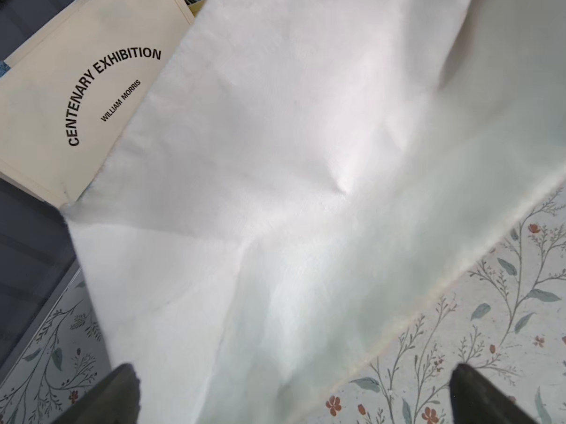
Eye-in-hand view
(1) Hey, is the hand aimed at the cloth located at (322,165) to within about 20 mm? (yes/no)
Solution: No.
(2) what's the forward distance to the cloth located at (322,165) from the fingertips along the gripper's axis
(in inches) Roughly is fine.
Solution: I'd say 3 in.
